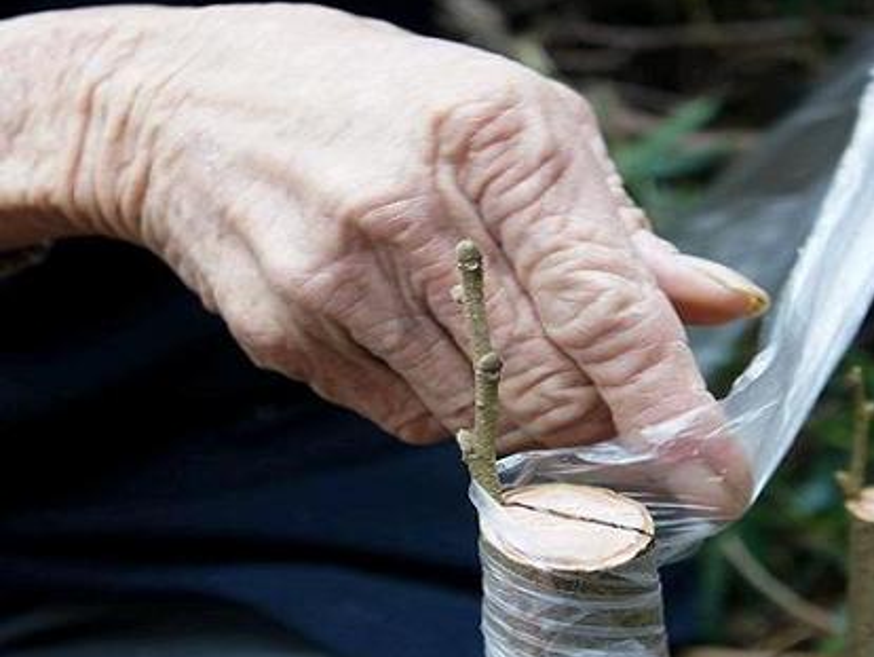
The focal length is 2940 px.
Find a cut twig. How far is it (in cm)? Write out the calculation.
Pixel: (482, 372)
Edge pixels: (471, 241), (495, 499)
Span in the image = √((495 − 471)² + (499 − 241)²) = 259 px
Physical span ≈ 4.6 cm
Depth = focal length × physical span / span in the image = 2940 × 4.6 / 259 = 52.2 cm
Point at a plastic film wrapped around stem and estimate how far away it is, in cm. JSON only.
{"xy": [718, 455], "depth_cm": 58.2}
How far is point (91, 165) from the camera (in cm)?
61.7
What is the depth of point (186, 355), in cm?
71.2
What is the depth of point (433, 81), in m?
0.576
